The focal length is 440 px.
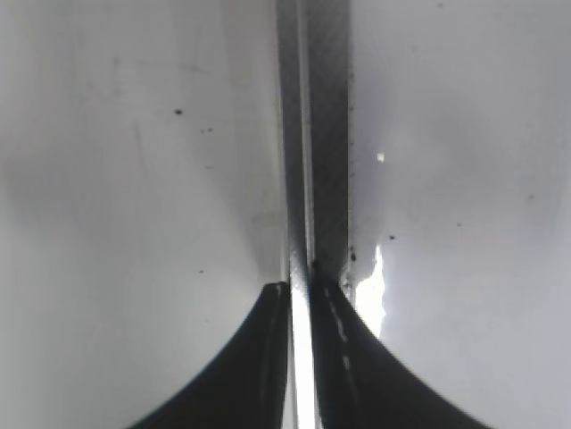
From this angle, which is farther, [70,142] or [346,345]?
[70,142]

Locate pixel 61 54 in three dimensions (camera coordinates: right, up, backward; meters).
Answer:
(-0.059, 0.038, -0.116)

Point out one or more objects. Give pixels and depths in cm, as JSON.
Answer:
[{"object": "rail", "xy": [312, 134], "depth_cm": 11.2}]

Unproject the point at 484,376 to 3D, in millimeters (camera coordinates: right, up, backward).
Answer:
(65, -57, -144)

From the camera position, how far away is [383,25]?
4.06 inches

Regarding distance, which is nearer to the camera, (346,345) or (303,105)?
(346,345)

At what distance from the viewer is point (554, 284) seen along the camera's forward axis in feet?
0.434

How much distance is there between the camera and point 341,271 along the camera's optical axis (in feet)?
0.407

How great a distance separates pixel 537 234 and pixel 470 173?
0.028m

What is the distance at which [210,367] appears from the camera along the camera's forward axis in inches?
3.08

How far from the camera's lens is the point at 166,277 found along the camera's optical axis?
13.7 centimetres

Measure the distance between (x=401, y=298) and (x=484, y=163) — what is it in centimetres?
4.6

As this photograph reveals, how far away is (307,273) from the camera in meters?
0.123

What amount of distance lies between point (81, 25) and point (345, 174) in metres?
0.077

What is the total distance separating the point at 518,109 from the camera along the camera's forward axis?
0.380 feet

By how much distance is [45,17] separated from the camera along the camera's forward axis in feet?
0.370

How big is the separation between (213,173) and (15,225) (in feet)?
0.208
